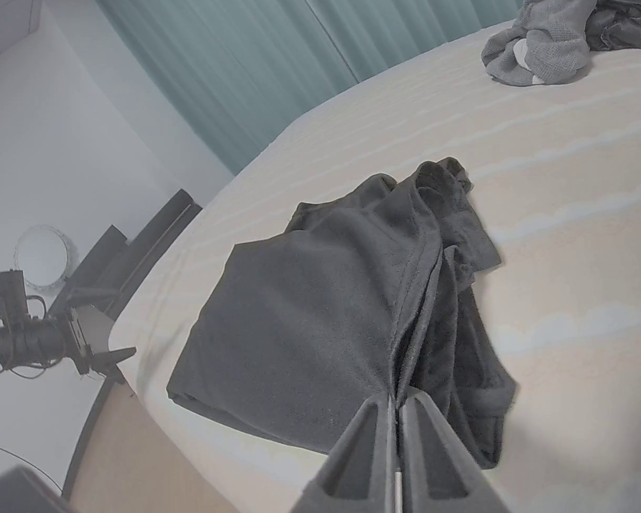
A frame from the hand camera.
Point (271,90) is at a depth of 1.819 m.
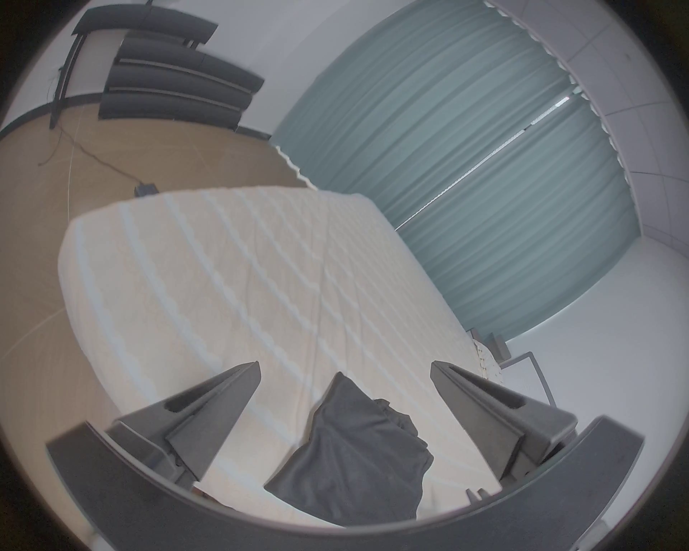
Point (400,338) is at a depth of 0.522 m.
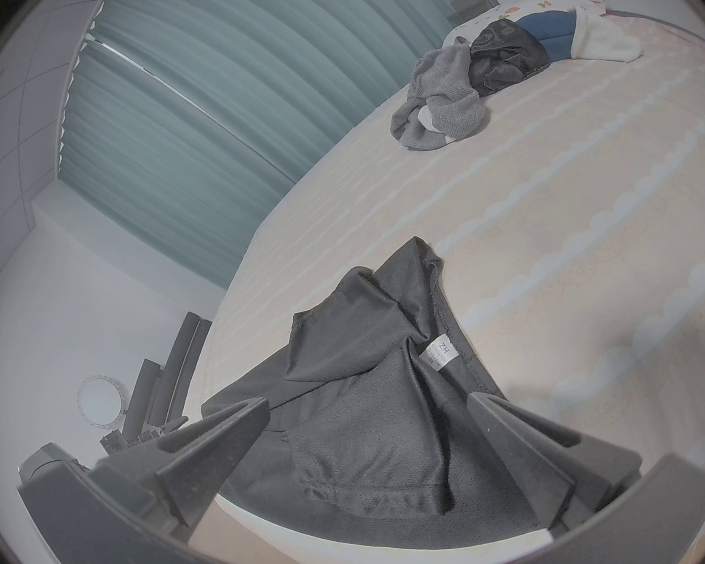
Point (419,380) is at a depth of 0.137 m.
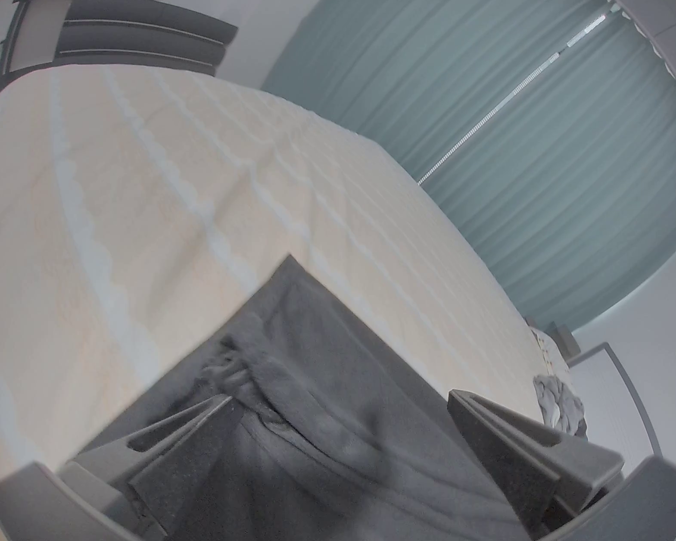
Point (453,155) is at a depth of 1.291 m.
